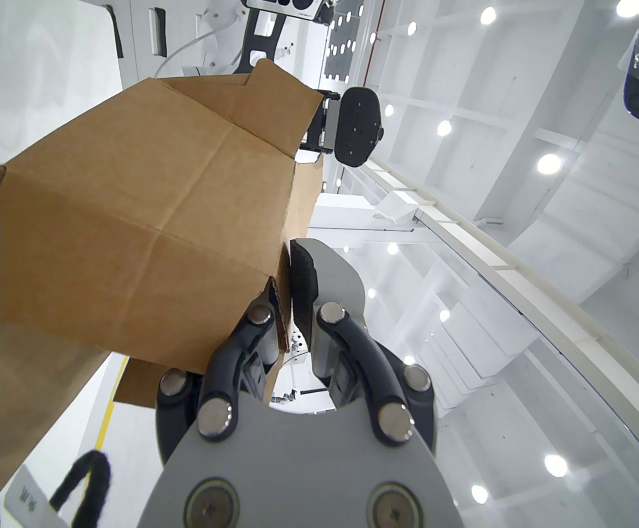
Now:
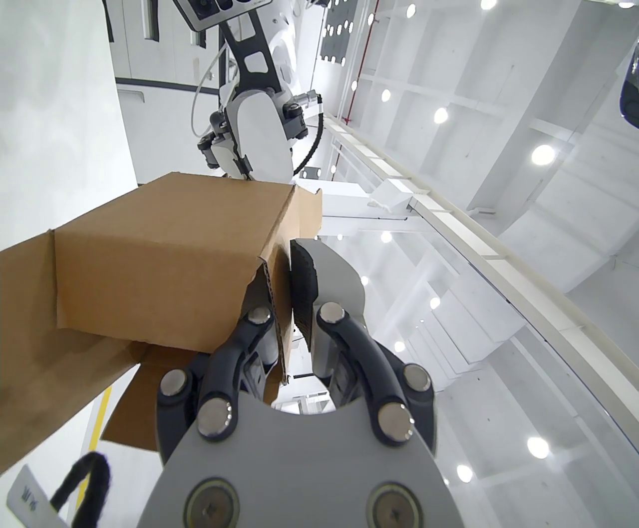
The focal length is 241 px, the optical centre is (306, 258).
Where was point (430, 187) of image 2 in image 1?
[435, 198]
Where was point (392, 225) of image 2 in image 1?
[398, 237]
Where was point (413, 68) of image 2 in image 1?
[415, 83]
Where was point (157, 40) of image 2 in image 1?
[164, 55]
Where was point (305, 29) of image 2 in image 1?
[309, 50]
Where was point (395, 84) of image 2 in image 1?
[397, 99]
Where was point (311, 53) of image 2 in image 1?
[315, 71]
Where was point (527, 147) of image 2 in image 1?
[533, 157]
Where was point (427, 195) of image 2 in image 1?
[433, 206]
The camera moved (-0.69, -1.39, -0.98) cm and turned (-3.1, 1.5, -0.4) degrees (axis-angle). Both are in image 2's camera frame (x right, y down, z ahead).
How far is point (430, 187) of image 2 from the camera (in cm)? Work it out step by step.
Same point in image 1: (435, 198)
Lens distortion: small
Corrected for the turn = (435, 198) rotated by (3.1, -1.5, 0.4) degrees = (429, 186)
Shift in x = 429 - 430 = -1 px, too small to triangulate
Depth ~ 488.3 cm
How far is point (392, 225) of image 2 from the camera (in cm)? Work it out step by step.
Same point in image 1: (398, 237)
Lens distortion: small
Corrected for the turn = (398, 237) rotated by (3.1, -1.5, 0.4) degrees = (392, 225)
Shift in x = 392 - 392 = 0 px, too small to triangulate
Depth ~ 543.2 cm
